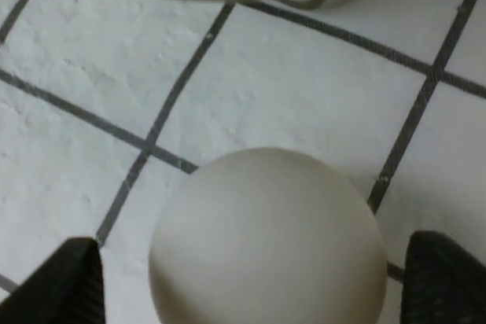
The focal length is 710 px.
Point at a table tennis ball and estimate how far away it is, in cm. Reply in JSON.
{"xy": [269, 254], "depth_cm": 10.7}
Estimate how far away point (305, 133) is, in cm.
14.7
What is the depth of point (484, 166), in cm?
13.7
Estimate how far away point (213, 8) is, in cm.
16.1
